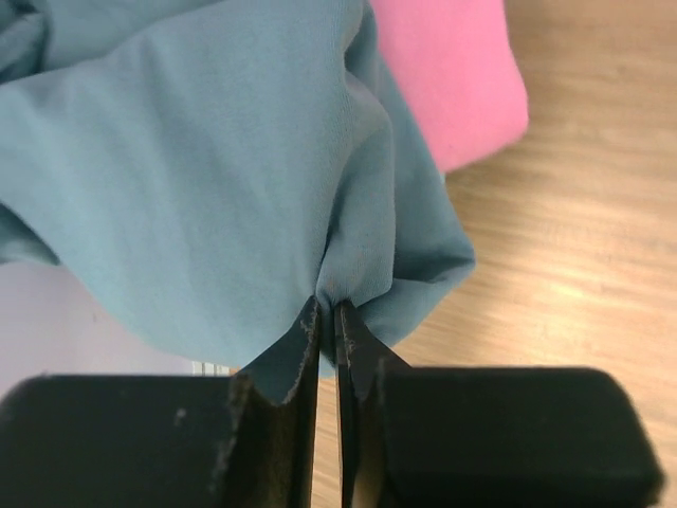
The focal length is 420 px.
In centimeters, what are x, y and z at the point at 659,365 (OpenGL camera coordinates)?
(16.6, -5.7, -21.3)

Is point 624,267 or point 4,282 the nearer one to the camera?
point 624,267

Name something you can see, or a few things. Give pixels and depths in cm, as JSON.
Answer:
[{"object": "slate blue-grey t-shirt", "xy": [201, 180], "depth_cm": 16.9}, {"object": "pink t-shirt", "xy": [450, 74], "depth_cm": 15.9}]

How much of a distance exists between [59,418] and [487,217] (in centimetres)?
22.3

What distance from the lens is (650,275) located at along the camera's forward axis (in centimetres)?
20.3

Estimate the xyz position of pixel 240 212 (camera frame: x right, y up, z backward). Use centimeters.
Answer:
(-4.0, 1.8, -16.9)

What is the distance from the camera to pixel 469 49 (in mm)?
156

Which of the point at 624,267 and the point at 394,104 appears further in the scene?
the point at 624,267

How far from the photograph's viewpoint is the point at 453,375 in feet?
0.11

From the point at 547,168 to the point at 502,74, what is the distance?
0.07 metres

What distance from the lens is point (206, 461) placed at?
30mm

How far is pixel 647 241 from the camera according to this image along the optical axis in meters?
0.20

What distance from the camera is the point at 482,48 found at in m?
0.16

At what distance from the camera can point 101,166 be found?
6.92 inches

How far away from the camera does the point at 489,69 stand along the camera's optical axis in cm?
15.8

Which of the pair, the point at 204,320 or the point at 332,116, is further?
the point at 204,320

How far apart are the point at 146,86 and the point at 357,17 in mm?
86

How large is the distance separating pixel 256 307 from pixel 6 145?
12.7 cm
